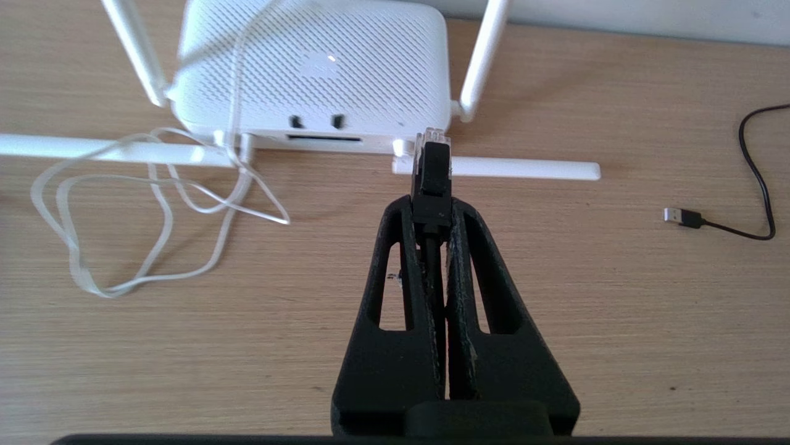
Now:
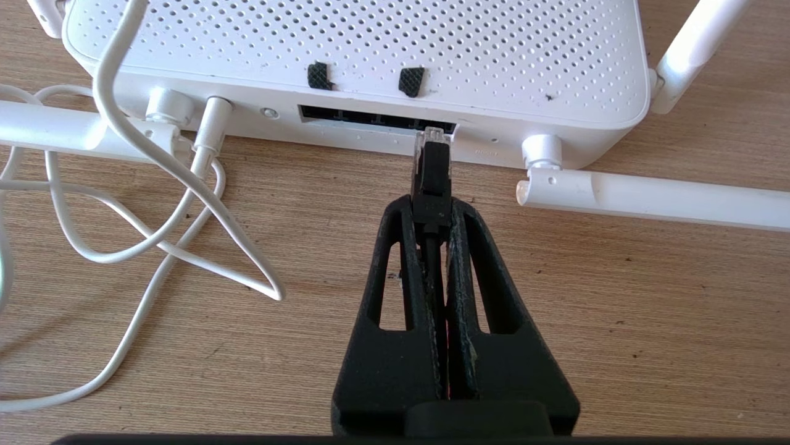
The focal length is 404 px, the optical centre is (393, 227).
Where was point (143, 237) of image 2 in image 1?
[220, 202]
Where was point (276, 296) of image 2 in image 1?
[287, 223]
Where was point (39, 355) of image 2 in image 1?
[181, 258]
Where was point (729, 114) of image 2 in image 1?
[511, 115]
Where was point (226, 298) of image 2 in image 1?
[261, 227]
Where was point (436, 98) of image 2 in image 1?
[349, 128]
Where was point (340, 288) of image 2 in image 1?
[315, 218]
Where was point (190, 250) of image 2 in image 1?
[242, 205]
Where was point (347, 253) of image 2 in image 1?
[316, 202]
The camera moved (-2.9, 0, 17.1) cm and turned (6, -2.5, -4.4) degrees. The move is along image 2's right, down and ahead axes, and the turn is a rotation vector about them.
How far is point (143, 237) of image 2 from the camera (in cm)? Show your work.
In image 1: (220, 202)
Lens distortion: small
With the camera's turn undone = (220, 202) rotated by (-6, 2.5, 4.4) degrees = (242, 232)
Parallax in x = 242 - 143 = 99 px
Pixels from centre = 242 - 393 = -151 px
Depth = (focal length * move right - pixels from centre * move ahead) / parallax = (404 * (-2.9) - (-151) * 17.1) / 99 = (-1171.6 - (-2582.1)) / 99 = 1410.5 / 99 = 14.2 cm
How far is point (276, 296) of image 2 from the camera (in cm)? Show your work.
In image 1: (287, 223)
Lens distortion: small
With the camera's turn undone = (287, 223) rotated by (-6, 2.5, 4.4) degrees = (304, 258)
Parallax in y = 258 - 296 = -38 px
Pixels from centre = 258 - 227 = 31 px
Depth = (focal length * move down - pixels from centre * move ahead) / parallax = (404 * 0 - 31 * 17.1) / (-38) = (0 - 530.1) / (-38) = -530.1 / (-38) = 14.0 cm
